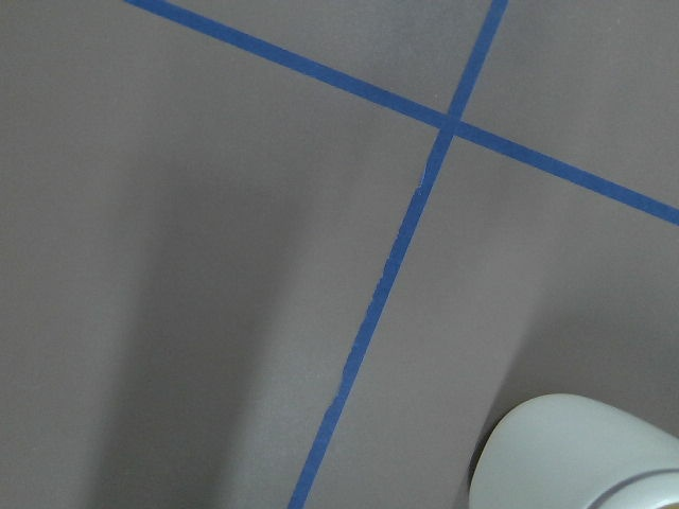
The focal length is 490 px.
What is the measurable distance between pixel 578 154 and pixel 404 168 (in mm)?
116

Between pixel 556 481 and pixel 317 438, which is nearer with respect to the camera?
pixel 556 481

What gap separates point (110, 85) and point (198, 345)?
179 millimetres

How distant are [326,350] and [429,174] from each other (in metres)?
0.14

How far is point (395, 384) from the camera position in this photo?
332 mm

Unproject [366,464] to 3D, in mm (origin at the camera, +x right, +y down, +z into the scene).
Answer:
(18, 145, 335)

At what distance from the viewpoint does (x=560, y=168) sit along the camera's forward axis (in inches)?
12.77

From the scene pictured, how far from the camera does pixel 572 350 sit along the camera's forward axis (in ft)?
1.09

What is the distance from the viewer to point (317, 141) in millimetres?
321

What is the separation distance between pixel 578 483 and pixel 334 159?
227 millimetres

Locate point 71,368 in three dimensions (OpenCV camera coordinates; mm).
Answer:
(-180, 77, 327)

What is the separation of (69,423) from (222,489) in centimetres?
11.2

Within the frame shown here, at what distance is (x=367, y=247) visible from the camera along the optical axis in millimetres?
326

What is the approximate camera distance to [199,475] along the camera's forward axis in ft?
1.09

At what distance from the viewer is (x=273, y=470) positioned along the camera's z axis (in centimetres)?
33.4

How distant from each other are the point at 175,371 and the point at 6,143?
0.606 feet

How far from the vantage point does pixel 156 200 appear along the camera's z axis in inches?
12.65

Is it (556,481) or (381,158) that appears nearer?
(556,481)

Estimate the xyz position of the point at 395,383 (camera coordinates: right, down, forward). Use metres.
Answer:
(0.037, 0.088, 0.332)

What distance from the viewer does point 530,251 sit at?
0.33m
